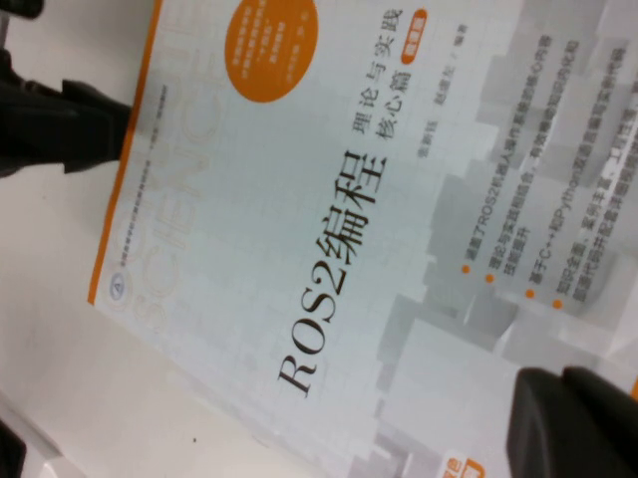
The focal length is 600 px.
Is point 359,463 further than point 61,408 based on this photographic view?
No

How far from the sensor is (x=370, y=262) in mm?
227

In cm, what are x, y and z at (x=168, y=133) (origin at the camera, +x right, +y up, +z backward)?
(-7.1, 5.7, -29.4)

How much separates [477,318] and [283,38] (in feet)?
0.46

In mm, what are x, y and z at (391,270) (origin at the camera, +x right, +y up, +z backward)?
(28, -7, -222)

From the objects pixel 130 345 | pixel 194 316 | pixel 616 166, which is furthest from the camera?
pixel 130 345

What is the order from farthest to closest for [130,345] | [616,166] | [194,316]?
[130,345] → [194,316] → [616,166]

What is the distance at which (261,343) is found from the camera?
257 millimetres

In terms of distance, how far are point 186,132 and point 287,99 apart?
0.06m

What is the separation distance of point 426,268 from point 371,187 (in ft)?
0.12

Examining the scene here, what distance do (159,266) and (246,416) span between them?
8.6 cm

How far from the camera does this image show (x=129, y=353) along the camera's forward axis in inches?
16.18

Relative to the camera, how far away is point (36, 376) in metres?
0.47

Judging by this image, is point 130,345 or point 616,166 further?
point 130,345

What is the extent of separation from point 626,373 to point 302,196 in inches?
5.17

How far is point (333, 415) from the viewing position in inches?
9.25

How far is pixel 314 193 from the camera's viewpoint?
0.796 ft

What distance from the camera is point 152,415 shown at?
0.40 meters

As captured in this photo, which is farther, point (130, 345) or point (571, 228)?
point (130, 345)

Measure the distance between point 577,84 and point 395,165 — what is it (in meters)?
0.07

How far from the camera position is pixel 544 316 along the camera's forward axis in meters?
0.19

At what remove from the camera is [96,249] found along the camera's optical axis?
434 mm

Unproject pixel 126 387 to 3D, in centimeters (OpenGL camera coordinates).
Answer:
(-12.9, -9.2, -41.2)
